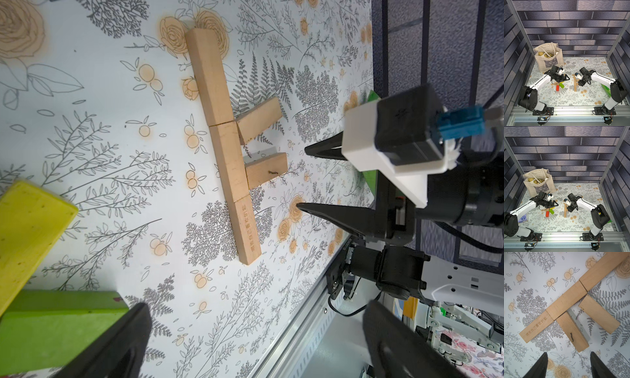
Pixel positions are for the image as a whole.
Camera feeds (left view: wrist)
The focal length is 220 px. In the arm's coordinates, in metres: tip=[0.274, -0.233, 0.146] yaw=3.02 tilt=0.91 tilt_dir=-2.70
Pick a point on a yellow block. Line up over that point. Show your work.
Yellow block: pixel (2, 248)
Going straight down, the gripper lands at: (142, 250)
Error right in the picture: about -0.073 m
Error up in the picture: about 0.023 m
Picture right, in the arm's axes = (cos(yaw), sin(yaw)) = (cos(3.02), sin(3.02)) = (-0.993, 0.121)
Picture up, in the arm's axes = (-sin(yaw), cos(yaw)) = (-0.121, -0.993)
Move = error right * picture right + error up * picture up = -0.073 * (-0.993, 0.121) + 0.023 * (-0.121, -0.993) = (0.070, -0.032) m
New position = tip + move = (0.274, -0.233) + (0.070, -0.032) = (0.344, -0.265) m
Distance to move = sqrt(0.070^2 + (-0.032)^2) = 0.077 m
Lined up before the move (within 0.02 m)? 0.077 >= 0.02, so no
